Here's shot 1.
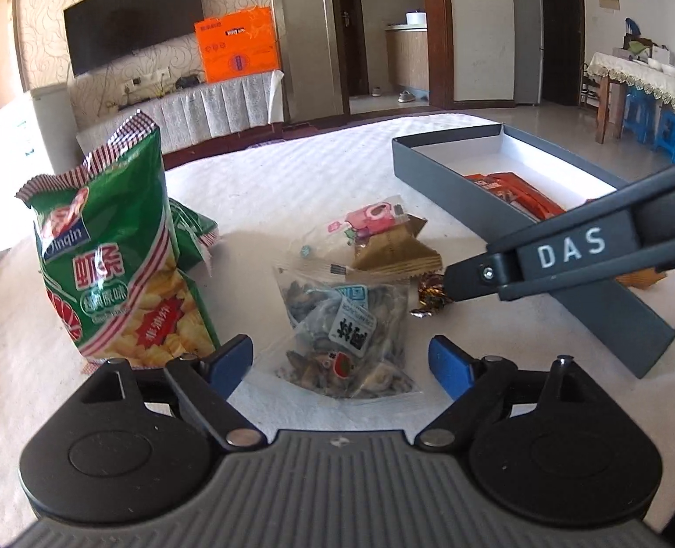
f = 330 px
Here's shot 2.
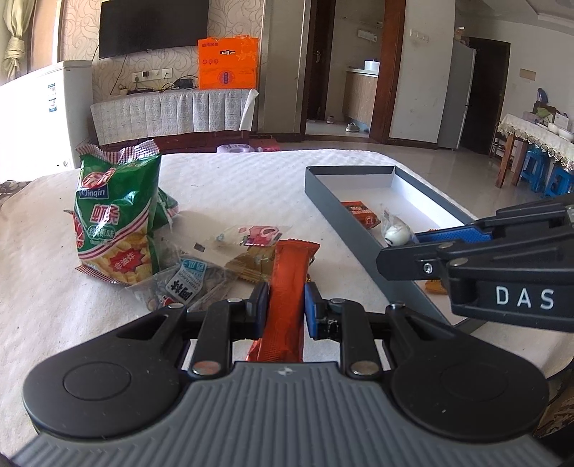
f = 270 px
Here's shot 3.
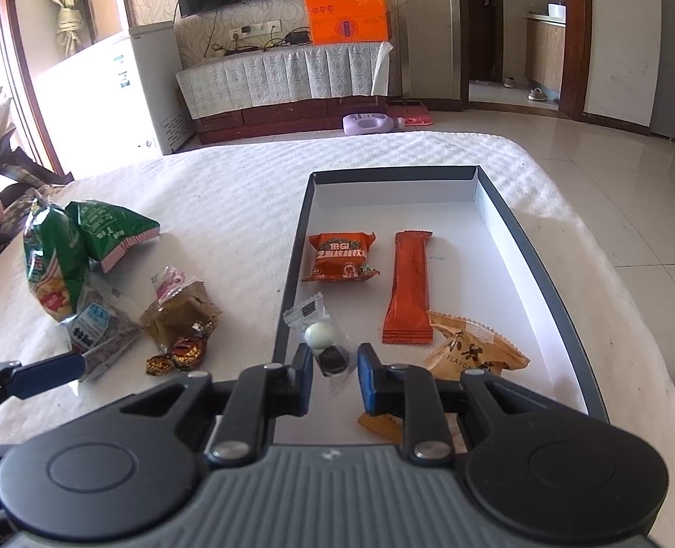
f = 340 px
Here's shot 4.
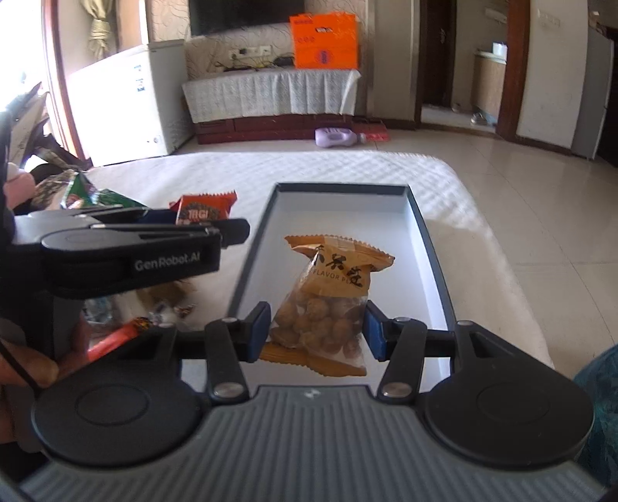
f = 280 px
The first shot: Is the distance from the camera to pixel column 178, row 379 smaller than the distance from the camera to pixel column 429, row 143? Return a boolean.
true
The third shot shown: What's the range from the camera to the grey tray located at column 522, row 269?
approx. 22.7 centimeters
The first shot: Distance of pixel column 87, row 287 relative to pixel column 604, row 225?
approx. 21.2 centimeters
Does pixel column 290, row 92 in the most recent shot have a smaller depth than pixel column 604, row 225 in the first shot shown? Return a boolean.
false
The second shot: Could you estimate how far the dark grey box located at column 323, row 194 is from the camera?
approx. 37.4 centimeters
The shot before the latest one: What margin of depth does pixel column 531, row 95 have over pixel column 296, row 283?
approx. 197.9 centimeters
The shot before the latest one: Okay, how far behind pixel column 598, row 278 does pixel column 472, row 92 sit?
approx. 201.6 centimeters
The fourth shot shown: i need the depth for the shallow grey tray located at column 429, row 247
approx. 25.6 centimeters
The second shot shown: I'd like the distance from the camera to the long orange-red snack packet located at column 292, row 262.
approx. 13.9 centimeters
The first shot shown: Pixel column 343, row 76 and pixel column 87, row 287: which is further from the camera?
pixel column 343, row 76
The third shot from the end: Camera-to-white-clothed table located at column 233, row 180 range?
approx. 47.9 centimeters
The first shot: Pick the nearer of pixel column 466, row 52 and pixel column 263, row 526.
pixel column 263, row 526
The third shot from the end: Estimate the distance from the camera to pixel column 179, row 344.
approx. 7.7 centimeters
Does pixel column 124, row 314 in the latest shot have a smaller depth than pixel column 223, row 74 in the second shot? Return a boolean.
true
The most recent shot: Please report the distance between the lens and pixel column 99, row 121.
approx. 155.6 centimeters
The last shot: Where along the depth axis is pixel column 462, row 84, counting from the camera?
approx. 263.2 centimeters
